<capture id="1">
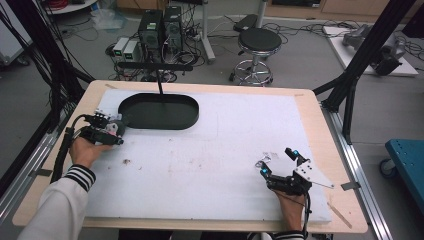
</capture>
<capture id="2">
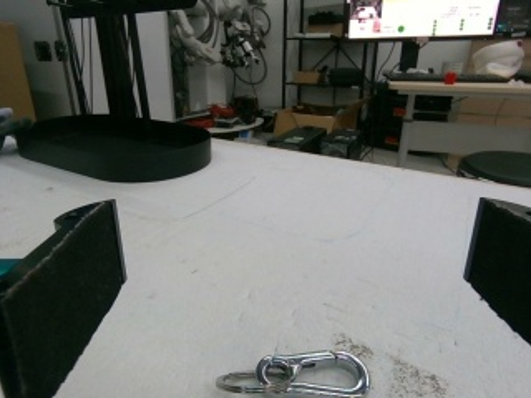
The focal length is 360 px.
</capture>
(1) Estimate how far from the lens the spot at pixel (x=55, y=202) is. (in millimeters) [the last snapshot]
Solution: I'd estimate 327 millimetres.
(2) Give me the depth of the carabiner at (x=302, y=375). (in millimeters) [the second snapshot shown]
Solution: I'd estimate 158 millimetres.
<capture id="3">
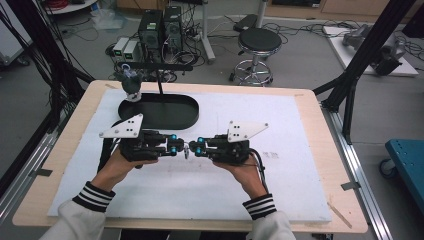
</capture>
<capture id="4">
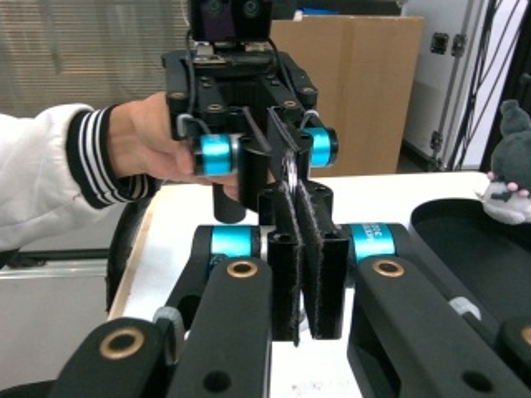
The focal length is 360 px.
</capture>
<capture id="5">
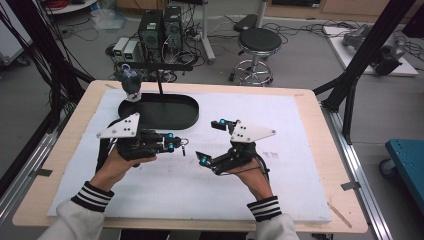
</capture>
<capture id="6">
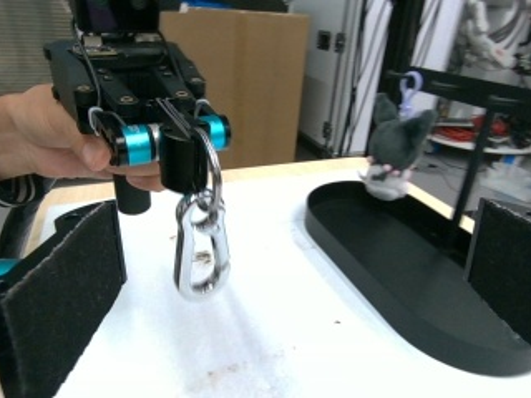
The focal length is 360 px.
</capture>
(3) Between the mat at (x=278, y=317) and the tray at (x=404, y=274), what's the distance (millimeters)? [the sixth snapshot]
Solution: Roughly 153 millimetres in a straight line.
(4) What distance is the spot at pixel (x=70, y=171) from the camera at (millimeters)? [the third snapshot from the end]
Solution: The spot at pixel (x=70, y=171) sits about 299 millimetres away.
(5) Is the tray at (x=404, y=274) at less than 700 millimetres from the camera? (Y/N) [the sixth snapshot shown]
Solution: Y
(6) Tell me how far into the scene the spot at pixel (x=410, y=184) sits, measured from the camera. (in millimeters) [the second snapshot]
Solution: Close to 373 millimetres.
